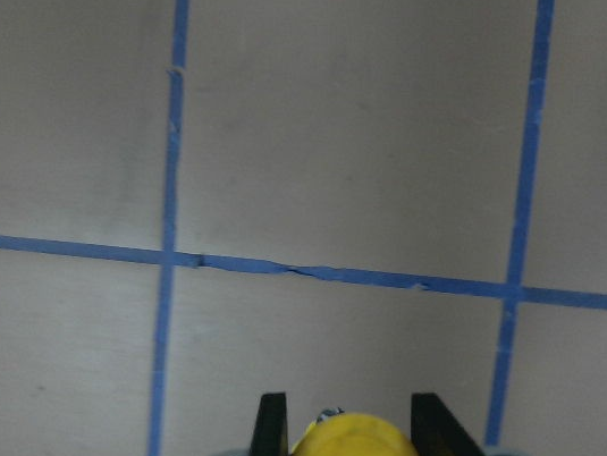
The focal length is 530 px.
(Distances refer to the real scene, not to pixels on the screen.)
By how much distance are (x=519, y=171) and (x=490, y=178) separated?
0.059ft

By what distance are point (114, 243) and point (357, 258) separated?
17.6 centimetres

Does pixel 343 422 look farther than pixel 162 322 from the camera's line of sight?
No

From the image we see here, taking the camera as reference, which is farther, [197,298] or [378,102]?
[197,298]

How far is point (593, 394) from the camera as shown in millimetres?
340

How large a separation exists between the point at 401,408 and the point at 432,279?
9.3cm

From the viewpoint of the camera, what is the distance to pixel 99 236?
38.4cm

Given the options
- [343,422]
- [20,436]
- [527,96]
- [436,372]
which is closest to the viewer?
[343,422]

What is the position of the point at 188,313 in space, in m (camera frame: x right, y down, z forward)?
(-0.082, 0.061, 0.378)

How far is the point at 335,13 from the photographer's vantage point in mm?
344

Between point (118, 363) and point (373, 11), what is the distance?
305 mm

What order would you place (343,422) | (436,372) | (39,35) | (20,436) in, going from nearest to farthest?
(343,422), (436,372), (39,35), (20,436)

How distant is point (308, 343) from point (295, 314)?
0.022 m

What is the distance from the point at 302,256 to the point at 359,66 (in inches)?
5.19

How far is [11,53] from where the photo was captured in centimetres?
38.2

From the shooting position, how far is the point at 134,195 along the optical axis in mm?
377

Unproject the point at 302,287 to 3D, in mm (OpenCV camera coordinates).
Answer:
(-1, 41, 364)

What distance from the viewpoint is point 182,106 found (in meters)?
0.365

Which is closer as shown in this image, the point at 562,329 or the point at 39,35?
the point at 562,329

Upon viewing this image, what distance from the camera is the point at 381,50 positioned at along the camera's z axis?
0.342 metres

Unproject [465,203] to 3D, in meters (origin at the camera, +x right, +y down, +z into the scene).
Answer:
(0.106, -0.016, 0.342)

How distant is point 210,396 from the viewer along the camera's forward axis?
0.381 meters

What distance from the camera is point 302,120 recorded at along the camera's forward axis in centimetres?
35.4
